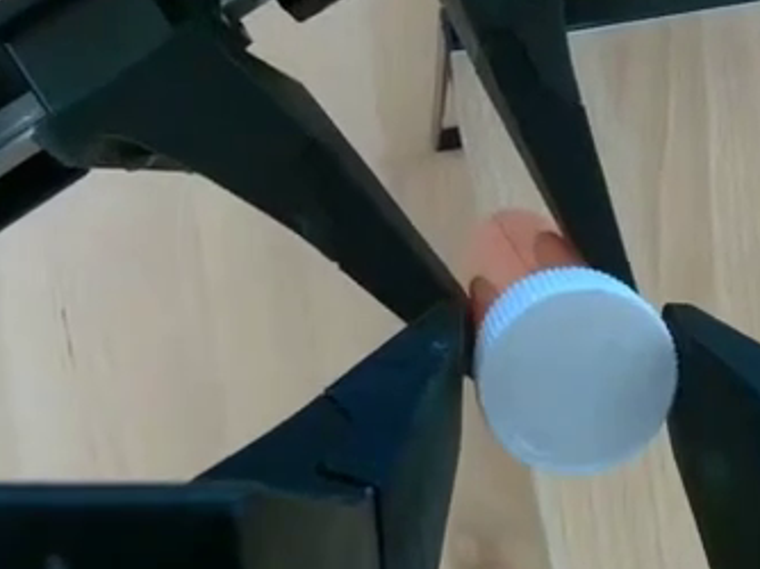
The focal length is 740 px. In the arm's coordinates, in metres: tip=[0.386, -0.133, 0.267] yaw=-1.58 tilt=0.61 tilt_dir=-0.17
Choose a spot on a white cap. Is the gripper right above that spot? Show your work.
White cap: at (579, 367)
Where the gripper would land: (559, 332)
Offset right in the image ≈ -0.001 m
Offset up in the image ≈ -0.006 m
Image right, in the arm's axes = (cos(yaw), sin(yaw)) = (cos(-1.58), sin(-1.58)) = (-0.009, -1.000)
Image up, in the arm's axes = (-sin(yaw), cos(yaw)) = (1.000, -0.009)
Move = offset right × image right + offset up × image up = -0.001 × (-0.009, -1.000) + (-0.006) × (1.000, -0.009) = (-0.006, 0.001) m
New position = tip + move = (0.386, -0.133) + (-0.006, 0.001) = (0.380, -0.132) m
Distance to move = √((-0.006)² + 0.001²) = 0.006 m
Lined up (within 0.02 m)? 0.006 < 0.02, so yes
